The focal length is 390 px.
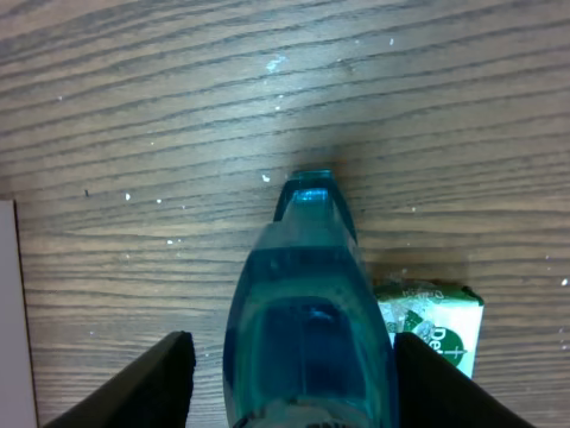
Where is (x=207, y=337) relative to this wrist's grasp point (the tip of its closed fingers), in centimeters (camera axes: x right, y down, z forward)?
(-4.6, 3.7, 13.1)

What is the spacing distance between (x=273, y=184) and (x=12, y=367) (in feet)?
0.51

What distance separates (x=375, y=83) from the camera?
0.19m

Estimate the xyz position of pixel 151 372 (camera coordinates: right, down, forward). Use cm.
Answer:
(-2.5, 3.0, 7.2)

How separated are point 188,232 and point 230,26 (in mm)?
107

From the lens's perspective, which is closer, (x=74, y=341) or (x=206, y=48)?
(x=206, y=48)

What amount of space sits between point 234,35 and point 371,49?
0.07m

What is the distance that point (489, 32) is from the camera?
17.8 centimetres

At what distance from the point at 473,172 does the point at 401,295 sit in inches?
2.82

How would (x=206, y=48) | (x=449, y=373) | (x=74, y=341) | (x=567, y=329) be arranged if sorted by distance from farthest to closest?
1. (x=74, y=341)
2. (x=567, y=329)
3. (x=206, y=48)
4. (x=449, y=373)

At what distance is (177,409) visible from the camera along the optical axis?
0.09m

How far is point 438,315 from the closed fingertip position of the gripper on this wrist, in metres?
0.12

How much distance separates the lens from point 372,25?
7.11 inches

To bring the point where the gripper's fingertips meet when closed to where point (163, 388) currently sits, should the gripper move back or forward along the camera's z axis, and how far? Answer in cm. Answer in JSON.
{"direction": "back", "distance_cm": 1.7}

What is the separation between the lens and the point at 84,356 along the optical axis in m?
0.23

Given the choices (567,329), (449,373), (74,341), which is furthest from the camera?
(74,341)

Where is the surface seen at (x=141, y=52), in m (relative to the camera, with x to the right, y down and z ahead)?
(-0.071, -0.080, 0.190)

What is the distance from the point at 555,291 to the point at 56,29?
0.960 ft

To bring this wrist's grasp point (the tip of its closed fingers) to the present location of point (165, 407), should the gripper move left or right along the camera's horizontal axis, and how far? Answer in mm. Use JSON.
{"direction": "left", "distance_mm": 25}

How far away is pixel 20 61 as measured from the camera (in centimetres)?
19.5

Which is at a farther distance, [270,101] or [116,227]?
[116,227]

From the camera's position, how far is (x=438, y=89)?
18.5cm

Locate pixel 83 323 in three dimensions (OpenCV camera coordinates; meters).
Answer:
(-0.120, 0.065, 0.229)

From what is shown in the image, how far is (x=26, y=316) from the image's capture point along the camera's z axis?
230 millimetres

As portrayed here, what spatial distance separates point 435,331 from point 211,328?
0.12m

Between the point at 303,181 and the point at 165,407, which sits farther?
the point at 303,181

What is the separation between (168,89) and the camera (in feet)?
0.64
